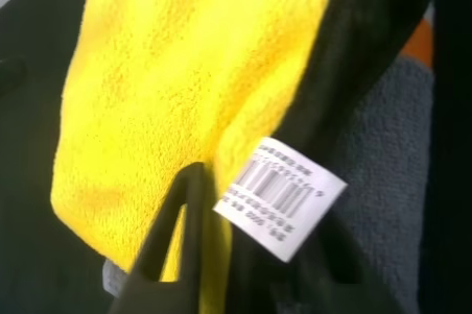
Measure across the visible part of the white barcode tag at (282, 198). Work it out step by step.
True size ≈ 2.2 cm
Endpoints: (244, 170), (317, 224)
Apparent size = √((317 - 244)² + (224 - 170)²) = 91 px
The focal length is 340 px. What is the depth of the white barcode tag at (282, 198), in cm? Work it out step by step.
Depth = focal length · true size / apparent size = 340 · 2.2 / 91 = 8.2 cm
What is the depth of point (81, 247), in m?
0.27
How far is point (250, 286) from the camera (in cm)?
8.6
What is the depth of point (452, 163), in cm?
13.4
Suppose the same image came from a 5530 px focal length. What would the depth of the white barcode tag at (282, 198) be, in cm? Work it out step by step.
Depth = focal length · true size / apparent size = 5530 · 2.2 / 91 = 133.7 cm
